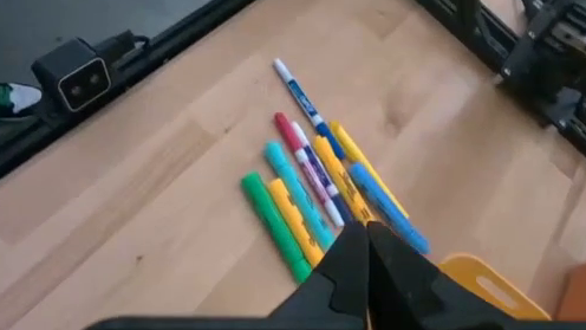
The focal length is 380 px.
| point (312, 33)/point (101, 94) farther from lens | point (312, 33) |
| distance from point (105, 303) to point (336, 33) | 379 millimetres |
| estimated depth of point (210, 155) | 385 millimetres |
| point (336, 33) distance from lens | 478 millimetres |
| Distance (point (101, 94), point (312, 33)) | 244 millimetres |
| depth to point (248, 180) | 372 millimetres |
| point (105, 303) vs point (390, 328) farther | point (105, 303) |
